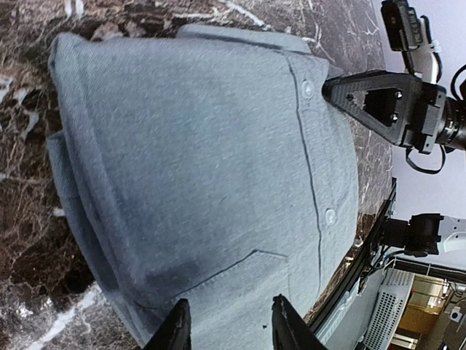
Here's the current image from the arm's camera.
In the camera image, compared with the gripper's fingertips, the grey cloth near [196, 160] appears higher.
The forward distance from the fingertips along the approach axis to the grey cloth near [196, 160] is 34 mm.
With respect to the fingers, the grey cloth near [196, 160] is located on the left.
